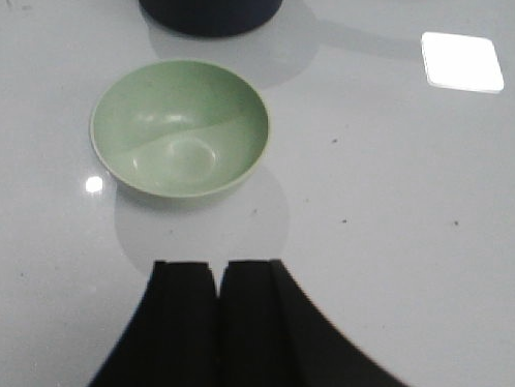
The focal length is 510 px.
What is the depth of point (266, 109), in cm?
39.1
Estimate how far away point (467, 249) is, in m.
0.39
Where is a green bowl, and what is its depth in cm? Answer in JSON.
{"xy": [181, 127], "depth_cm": 45.0}
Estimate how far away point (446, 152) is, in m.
0.45
